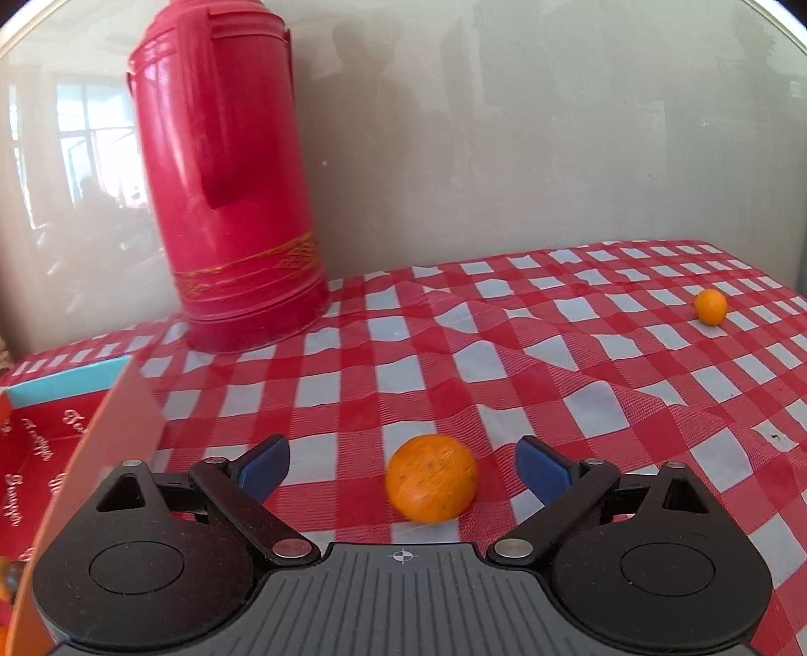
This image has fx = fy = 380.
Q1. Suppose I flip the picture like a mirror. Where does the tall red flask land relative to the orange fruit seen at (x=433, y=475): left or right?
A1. right

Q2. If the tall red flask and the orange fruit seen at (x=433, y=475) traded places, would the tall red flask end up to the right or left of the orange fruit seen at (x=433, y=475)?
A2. right

